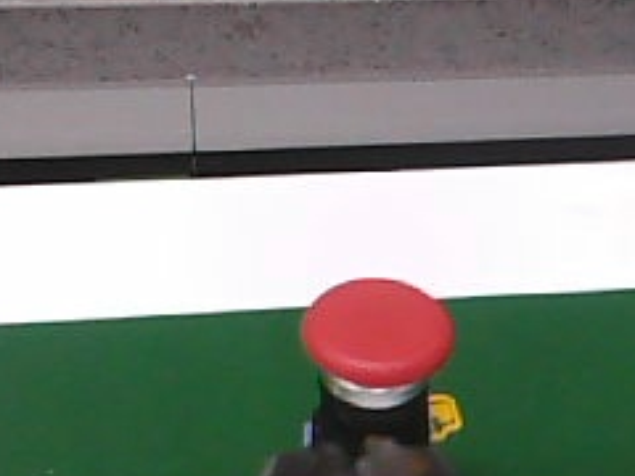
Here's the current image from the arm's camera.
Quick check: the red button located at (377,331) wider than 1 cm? yes
